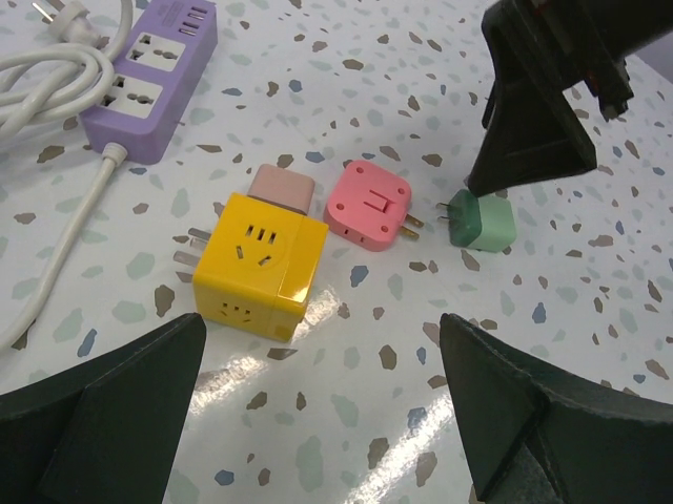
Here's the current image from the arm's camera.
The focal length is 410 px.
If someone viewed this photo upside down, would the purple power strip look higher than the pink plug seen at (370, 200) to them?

no

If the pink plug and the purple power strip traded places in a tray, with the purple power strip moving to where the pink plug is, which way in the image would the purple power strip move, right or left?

right

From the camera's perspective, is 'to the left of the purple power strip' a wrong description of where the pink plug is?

yes

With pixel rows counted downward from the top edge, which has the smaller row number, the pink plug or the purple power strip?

the purple power strip

